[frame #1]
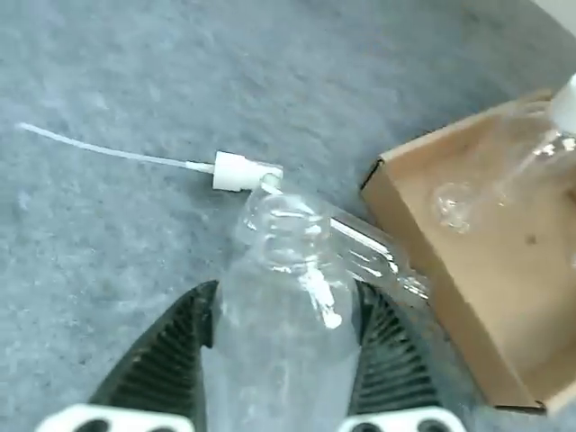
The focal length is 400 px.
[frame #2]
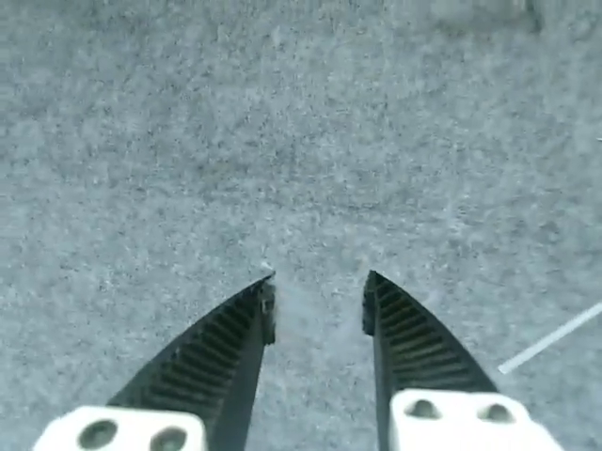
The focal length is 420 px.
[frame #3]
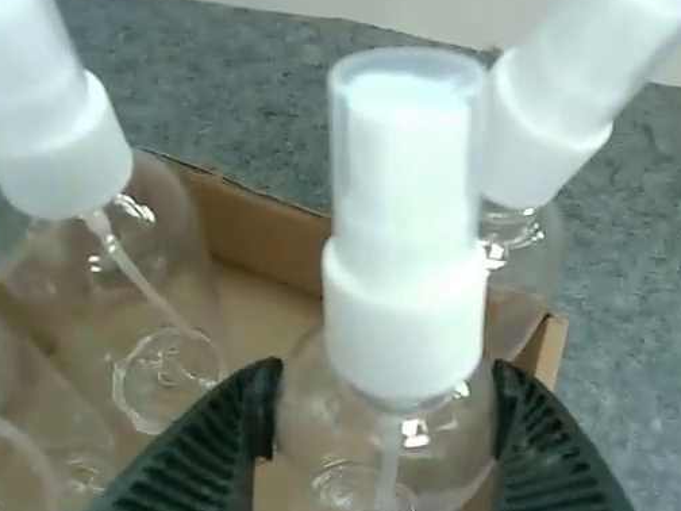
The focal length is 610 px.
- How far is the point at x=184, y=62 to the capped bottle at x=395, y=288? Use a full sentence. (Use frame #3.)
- As the crow flies, the point at x=184, y=62 to the capped bottle at x=395, y=288 is 24.3 centimeters.
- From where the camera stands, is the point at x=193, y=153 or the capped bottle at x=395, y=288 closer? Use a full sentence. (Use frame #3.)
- Out of the point at x=193, y=153 and the capped bottle at x=395, y=288, closest to the camera is the capped bottle at x=395, y=288.
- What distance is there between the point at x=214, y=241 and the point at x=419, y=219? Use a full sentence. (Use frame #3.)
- The distance separating the point at x=214, y=241 and the point at x=419, y=219 is roughly 15.8 centimeters.
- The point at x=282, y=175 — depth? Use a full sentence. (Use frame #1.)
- The z-distance from the camera to the point at x=282, y=175 is 26.4 centimeters.
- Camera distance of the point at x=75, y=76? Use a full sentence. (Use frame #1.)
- The z-distance from the camera to the point at x=75, y=76 is 27.0 centimeters.
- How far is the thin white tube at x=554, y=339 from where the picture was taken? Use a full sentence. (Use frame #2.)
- Seen from the camera, the thin white tube at x=554, y=339 lies at a depth of 17.7 centimeters.
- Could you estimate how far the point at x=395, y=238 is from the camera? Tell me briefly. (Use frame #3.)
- The camera depth at the point at x=395, y=238 is 7.2 centimeters.
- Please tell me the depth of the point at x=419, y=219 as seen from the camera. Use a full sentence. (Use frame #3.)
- The distance between the lens and the point at x=419, y=219 is 7.0 centimeters.
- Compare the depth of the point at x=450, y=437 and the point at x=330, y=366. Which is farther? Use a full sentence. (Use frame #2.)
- For the point at x=450, y=437 versus the point at x=330, y=366, the deeper object is the point at x=330, y=366.
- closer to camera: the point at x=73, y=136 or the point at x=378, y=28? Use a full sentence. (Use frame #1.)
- The nearer to the camera, of the point at x=73, y=136 and the point at x=378, y=28, is the point at x=73, y=136.
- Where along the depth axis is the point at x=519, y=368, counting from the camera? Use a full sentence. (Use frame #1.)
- The distance from the camera to the point at x=519, y=368 is 23.8 centimeters.
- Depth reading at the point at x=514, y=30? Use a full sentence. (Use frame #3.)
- The point at x=514, y=30 appears at a camera distance of 28.1 centimeters.
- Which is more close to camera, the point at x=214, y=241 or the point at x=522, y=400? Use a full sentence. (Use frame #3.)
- Of the point at x=214, y=241 and the point at x=522, y=400, the shallower in depth is the point at x=522, y=400.
